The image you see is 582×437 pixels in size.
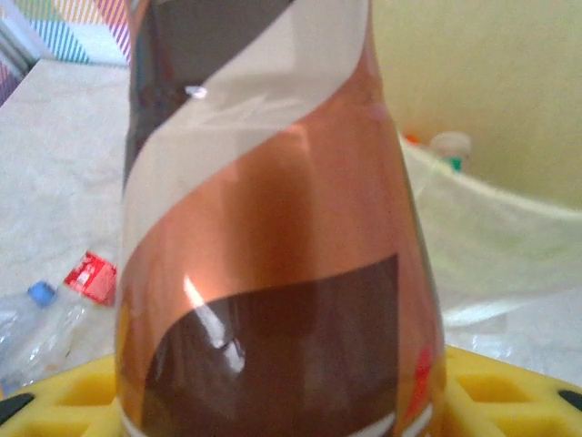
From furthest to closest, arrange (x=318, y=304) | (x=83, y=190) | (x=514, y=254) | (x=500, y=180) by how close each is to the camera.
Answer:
(x=83, y=190), (x=500, y=180), (x=514, y=254), (x=318, y=304)

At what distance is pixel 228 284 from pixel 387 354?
1.09 inches

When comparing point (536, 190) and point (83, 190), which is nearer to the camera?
point (536, 190)

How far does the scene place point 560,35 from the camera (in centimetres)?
30.4

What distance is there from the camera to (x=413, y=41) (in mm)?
313

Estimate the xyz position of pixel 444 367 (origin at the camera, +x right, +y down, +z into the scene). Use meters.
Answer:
(0.030, 0.028, 0.068)

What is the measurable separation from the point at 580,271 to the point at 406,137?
0.984 feet

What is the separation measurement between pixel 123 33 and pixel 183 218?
0.73 metres

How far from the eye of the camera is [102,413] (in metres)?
0.06

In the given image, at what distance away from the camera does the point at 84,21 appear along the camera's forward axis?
2.078 feet

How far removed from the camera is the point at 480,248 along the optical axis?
0.584 ft

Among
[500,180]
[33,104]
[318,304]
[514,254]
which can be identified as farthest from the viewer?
[33,104]

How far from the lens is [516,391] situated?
6.8cm

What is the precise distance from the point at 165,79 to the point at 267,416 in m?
0.06

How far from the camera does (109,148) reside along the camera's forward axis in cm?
59.6

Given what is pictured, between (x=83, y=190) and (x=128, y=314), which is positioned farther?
(x=83, y=190)

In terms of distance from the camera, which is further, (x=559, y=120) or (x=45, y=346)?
(x=45, y=346)

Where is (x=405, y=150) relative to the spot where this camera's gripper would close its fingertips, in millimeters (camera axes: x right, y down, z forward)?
(55, -68, 77)

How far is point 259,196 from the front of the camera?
56 millimetres

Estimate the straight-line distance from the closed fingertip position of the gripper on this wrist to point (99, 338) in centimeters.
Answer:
44.0

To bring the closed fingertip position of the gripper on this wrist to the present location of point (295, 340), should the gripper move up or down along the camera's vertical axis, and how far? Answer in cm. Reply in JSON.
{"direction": "up", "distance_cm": 1.8}

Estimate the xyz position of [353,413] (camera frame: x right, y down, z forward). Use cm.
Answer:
(1.0, 2.9, 5.2)

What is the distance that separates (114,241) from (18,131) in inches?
12.96

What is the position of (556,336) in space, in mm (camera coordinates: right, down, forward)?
(301, 130, 394)

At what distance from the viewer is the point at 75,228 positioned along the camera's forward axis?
528mm

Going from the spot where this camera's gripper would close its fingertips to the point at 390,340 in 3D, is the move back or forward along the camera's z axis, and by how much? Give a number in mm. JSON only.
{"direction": "back", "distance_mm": 35}
